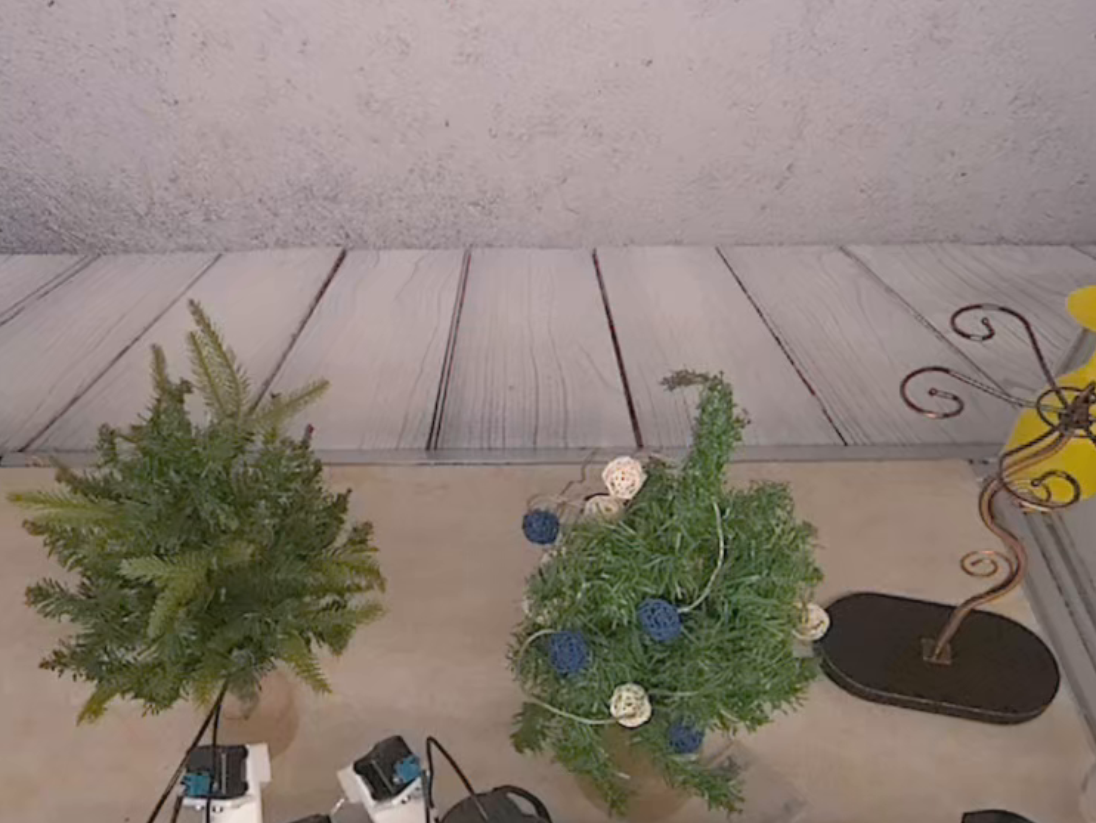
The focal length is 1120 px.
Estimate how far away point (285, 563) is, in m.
0.815
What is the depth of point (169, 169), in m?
1.018
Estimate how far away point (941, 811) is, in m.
0.961
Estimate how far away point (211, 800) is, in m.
0.673
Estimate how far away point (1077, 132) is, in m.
0.992
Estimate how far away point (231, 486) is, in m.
0.766
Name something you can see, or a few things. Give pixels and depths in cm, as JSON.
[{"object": "yellow plastic goblet", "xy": [1062, 445], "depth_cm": 83.9}, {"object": "black scroll wire stand", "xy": [1077, 430], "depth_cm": 82.3}]
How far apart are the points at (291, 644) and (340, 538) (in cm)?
13.3
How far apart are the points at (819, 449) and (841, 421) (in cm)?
3.9
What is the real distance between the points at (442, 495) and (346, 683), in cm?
26.3
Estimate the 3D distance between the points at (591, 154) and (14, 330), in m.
0.609
